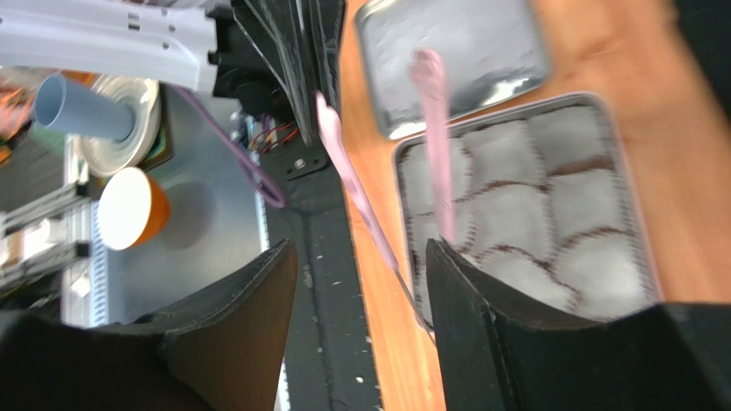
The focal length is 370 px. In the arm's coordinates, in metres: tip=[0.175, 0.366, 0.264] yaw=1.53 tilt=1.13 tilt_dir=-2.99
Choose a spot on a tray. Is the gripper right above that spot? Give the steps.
Tray: at (514, 192)
Spot straight below the gripper: (459, 267)
Offset right in the image ≈ 0.058 m
Offset up in the image ≈ 0.064 m
Image right, in the arm's axes = (cos(yaw), sin(yaw)) = (cos(1.53), sin(1.53)) = (0.041, 0.999)
Image up, in the arm's axes = (-sin(yaw), cos(yaw)) = (-0.999, 0.041)
Move = offset right * image right + offset up * image up = 0.058 * (0.041, 0.999) + 0.064 * (-0.999, 0.041) = (-0.062, 0.061) m
Goal = tip + move = (0.175, 0.366) + (-0.062, 0.061) = (0.113, 0.427) m
Distance to move = sqrt((-0.062)^2 + 0.061^2) = 0.087 m
Lined up (within 0.02 m)? 0.087 >= 0.02, so no
